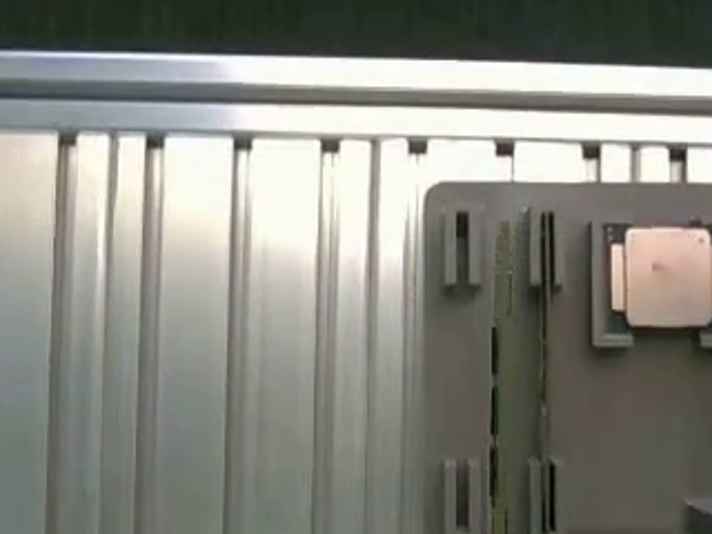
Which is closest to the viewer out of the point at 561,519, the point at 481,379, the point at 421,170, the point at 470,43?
the point at 561,519

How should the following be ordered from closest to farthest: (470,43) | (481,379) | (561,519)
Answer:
1. (561,519)
2. (481,379)
3. (470,43)

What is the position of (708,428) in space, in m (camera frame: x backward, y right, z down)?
(-0.370, 0.156, 0.071)

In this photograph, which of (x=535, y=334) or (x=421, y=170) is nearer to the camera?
(x=535, y=334)

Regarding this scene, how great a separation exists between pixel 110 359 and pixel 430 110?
0.184m

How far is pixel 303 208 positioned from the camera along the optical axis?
0.411 m

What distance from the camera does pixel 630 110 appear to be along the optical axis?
40.9 cm

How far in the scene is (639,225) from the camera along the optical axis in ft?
1.236

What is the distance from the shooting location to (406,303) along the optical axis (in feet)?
1.310

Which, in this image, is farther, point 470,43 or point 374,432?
point 470,43

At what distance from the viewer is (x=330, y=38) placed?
1.304 m

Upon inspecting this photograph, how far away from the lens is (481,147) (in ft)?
1.335

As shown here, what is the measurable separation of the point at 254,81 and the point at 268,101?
0.011m

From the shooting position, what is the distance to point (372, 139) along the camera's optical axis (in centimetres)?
41.4

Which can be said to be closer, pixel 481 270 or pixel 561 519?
pixel 561 519

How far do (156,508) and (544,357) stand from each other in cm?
18.6

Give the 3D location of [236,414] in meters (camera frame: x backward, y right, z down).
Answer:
(-0.398, -0.053, 0.067)

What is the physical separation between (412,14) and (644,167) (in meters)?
0.958

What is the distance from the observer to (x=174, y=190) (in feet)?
1.364

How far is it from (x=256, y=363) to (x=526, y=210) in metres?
0.139

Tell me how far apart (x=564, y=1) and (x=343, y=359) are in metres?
1.037

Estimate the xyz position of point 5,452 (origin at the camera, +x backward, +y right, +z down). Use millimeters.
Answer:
(-403, -156, 84)

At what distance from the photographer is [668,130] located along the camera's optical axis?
0.401 meters
